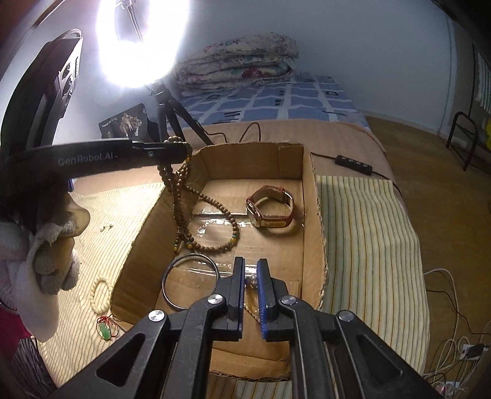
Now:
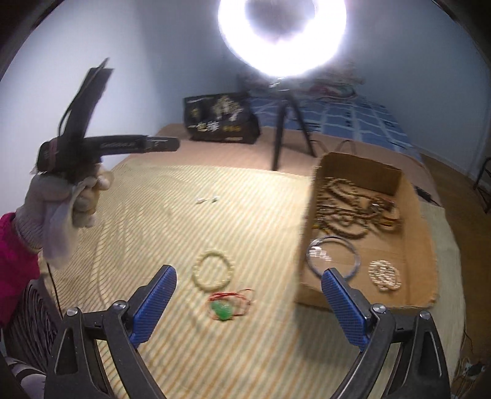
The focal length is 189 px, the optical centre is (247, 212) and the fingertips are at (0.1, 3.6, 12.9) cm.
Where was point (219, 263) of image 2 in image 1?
[105, 288]
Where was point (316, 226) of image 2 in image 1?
[178, 243]
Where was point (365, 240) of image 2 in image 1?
[242, 252]
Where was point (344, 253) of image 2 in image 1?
[203, 274]
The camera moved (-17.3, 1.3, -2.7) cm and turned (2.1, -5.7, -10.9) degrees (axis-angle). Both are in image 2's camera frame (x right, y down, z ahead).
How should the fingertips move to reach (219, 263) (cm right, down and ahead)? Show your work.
Same point in image 1: (105, 288)
Lens distortion: too large to triangulate
Estimated depth ≈ 25.1 cm
Right of the camera ≈ -3.8 cm
Down from the camera ≈ 6.9 cm
Offset = (right, down, depth) − fingertips = (-3.8, 6.9, 25.1) − (0.1, 3.6, 12.9) = (-3.9, 3.3, 12.2) cm
Between the fingers? no
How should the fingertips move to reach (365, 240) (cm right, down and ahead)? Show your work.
Same point in image 1: (242, 252)
Lens distortion: too large to triangulate
Estimated depth ≈ 23.8 cm
Right of the camera ≈ 17.5 cm
Down from the camera ≈ 4.1 cm
Offset = (right, down, depth) − fingertips = (17.5, 4.1, 23.8) − (0.1, 3.6, 12.9) = (17.4, 0.5, 10.9) cm
Between the fingers? no
